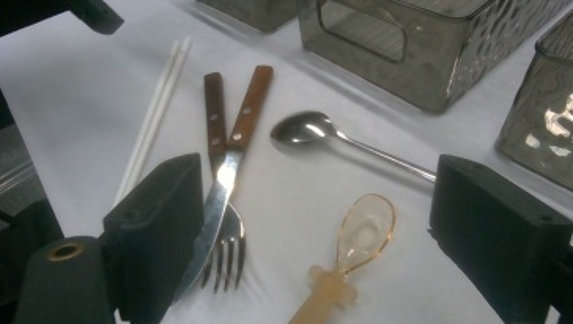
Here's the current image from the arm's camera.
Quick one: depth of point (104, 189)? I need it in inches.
9.8 inches
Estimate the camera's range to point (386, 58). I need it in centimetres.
24.8 centimetres
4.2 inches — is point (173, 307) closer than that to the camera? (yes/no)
no
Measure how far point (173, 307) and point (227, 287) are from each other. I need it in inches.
1.2 inches
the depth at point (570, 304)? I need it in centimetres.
6.3 centimetres
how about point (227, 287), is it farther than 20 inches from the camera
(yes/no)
no
